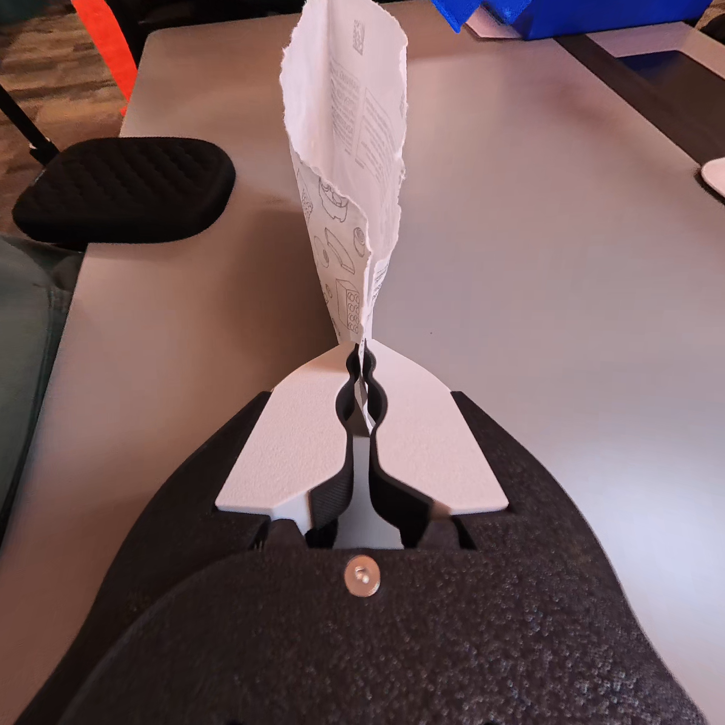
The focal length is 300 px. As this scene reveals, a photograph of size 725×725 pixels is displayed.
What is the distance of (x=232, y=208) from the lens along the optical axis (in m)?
0.28

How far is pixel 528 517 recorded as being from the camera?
2.43 inches

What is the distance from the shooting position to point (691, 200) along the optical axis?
0.866ft

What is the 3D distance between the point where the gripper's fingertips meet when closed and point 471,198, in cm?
21.5

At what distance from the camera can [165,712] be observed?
0.122ft

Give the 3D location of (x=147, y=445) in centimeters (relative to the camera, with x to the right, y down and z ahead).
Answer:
(-12.8, 4.9, 18.0)

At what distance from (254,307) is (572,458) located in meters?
0.23

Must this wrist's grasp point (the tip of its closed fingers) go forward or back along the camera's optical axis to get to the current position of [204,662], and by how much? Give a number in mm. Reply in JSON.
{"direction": "back", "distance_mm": 103}

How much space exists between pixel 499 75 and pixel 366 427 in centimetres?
46.5

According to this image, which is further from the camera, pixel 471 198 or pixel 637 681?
pixel 471 198

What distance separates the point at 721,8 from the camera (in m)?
2.15

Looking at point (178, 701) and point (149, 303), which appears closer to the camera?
point (178, 701)

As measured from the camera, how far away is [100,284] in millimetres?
238

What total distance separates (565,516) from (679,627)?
15.4 centimetres

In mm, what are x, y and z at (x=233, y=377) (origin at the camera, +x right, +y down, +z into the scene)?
(-85, 10, 199)

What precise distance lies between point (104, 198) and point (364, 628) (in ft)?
1.16

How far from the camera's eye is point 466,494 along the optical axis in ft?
0.22

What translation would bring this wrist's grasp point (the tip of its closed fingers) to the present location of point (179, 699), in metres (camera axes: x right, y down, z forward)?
(-0.023, 0.050, -0.106)

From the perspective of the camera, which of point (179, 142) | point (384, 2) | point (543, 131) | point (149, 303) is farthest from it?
point (384, 2)

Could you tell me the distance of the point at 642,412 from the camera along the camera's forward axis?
0.18 meters

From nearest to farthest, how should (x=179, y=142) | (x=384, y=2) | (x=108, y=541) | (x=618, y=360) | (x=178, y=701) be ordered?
1. (x=178, y=701)
2. (x=108, y=541)
3. (x=618, y=360)
4. (x=179, y=142)
5. (x=384, y=2)

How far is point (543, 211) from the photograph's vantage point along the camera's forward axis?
0.863 feet

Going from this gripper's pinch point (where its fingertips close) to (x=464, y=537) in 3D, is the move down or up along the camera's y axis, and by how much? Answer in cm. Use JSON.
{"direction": "down", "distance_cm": 4.2}

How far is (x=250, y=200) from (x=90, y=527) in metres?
0.27

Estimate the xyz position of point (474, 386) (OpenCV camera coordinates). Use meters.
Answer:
(0.071, 0.015, 0.193)

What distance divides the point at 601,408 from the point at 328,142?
0.21 meters

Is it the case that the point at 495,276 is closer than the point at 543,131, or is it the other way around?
the point at 495,276
